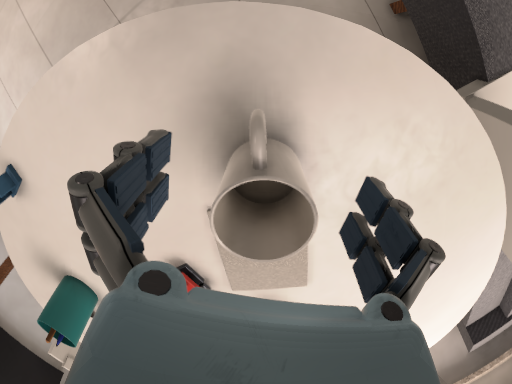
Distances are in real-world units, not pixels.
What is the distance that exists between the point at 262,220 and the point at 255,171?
9.2cm

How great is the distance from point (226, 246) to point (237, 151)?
9.3 centimetres

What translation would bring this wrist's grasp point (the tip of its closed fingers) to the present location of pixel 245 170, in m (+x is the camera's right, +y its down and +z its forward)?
(-0.013, -0.013, 0.028)

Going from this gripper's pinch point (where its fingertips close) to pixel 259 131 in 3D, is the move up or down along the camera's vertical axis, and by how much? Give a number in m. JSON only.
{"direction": "up", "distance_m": 0.038}

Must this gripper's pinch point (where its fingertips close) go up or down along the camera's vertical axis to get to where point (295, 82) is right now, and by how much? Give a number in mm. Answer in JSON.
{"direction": "up", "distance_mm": 101}

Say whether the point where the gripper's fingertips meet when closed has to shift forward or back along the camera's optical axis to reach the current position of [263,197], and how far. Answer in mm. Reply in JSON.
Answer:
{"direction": "forward", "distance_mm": 124}

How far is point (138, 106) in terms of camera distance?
227 mm

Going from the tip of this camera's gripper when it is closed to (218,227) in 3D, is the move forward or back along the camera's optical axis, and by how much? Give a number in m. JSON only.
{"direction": "forward", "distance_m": 0.049}

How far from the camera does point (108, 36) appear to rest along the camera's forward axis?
0.18m

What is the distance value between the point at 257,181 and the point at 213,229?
93 millimetres

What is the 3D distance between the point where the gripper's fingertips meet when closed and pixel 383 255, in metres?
0.08

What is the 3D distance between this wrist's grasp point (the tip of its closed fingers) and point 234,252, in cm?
7.9

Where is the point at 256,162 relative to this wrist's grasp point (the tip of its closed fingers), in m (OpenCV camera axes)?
(-0.005, -0.018, 0.021)

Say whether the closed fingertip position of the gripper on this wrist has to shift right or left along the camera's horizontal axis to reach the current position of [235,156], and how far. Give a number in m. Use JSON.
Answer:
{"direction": "left", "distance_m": 0.024}

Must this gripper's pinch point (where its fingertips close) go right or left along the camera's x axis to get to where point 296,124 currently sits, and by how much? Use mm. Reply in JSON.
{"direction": "right", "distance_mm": 35}

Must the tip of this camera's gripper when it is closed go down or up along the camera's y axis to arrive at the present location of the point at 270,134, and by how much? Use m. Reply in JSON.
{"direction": "up", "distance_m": 0.055}

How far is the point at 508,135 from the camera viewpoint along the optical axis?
304 mm

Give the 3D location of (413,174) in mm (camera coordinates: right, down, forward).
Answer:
(195, -22, 256)

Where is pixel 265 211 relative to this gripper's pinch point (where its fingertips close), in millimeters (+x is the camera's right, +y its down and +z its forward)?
(5, 24, 115)

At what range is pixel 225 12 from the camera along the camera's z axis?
0.589ft
